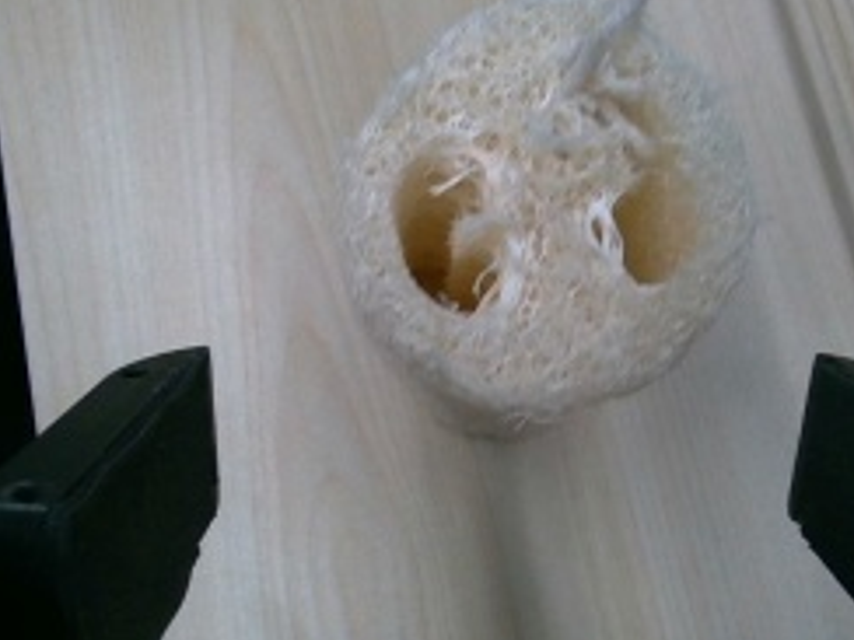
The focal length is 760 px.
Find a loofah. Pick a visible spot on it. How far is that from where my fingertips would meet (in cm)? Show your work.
Where the fingertips would meet: at (489, 376), depth: about 11.2 cm
Loofah: at (551, 208), depth: about 10.6 cm
Forward = object depth - fingertip depth = 10.6 - 11.2 = -0.6 cm
Right of the fingertips: about 0.8 cm
Down from the fingertips: about -2.4 cm
Total distance = sqrt(forward^2 + right^2 + down^2) = sqrt((-0.6)^2 + 0.8^2 + (-2.4)^2) = 2.6 cm
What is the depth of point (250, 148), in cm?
20.0
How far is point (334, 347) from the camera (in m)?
0.191
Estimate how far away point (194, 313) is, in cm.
19.4
